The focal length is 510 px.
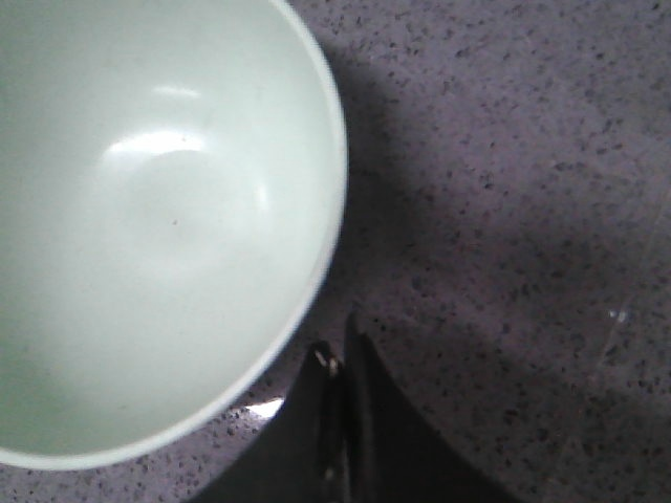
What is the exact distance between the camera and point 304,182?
0.507 ft

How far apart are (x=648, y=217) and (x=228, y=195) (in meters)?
0.131

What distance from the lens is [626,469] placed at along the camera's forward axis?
144 mm

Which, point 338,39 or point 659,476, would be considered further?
point 338,39

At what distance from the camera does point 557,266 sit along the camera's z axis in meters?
0.157

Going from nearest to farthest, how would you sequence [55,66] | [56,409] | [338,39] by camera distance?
[56,409]
[55,66]
[338,39]

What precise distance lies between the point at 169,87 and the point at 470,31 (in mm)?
103

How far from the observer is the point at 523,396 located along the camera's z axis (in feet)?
0.497

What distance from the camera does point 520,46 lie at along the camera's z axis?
0.173 meters

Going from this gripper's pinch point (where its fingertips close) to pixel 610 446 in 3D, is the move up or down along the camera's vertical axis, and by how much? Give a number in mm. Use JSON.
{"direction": "down", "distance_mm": 26}

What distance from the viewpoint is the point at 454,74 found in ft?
0.574

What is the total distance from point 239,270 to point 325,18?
0.096 meters

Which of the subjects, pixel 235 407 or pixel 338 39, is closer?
pixel 235 407

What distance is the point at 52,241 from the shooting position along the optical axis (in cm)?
17.0

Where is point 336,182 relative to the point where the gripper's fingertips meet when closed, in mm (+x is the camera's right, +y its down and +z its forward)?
(-2, -45, -1)

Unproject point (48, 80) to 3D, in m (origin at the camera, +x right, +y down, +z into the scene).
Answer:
(-0.086, -0.048, 0.157)

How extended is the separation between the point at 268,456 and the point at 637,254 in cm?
13.2

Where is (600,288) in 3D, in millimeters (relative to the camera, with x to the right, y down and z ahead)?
(79, 15, 154)

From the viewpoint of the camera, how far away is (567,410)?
14.9cm

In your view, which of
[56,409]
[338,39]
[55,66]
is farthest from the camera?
[338,39]

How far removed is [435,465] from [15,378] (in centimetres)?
12.3

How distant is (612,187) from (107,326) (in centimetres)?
16.2

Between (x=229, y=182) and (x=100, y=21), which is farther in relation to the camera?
(x=229, y=182)

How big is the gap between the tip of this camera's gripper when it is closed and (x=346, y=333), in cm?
4.2

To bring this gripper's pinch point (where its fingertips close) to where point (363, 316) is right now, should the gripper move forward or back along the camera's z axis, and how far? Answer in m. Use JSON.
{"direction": "forward", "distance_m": 0.047}

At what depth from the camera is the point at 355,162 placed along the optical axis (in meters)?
0.174

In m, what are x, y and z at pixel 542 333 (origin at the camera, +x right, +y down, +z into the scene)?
(0.062, 0.028, 0.154)
